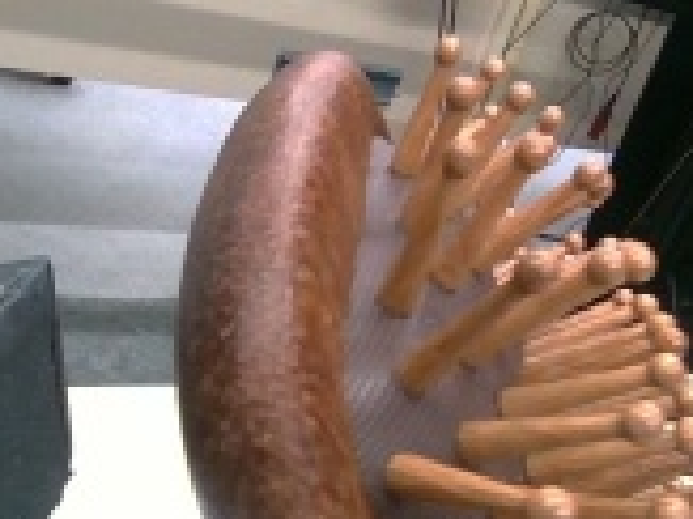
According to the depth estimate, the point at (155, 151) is 1.86 metres from the camera.
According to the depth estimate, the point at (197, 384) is 0.06 metres from the camera.
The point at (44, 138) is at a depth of 1.77 metres.
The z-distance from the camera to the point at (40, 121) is 1.84 metres.
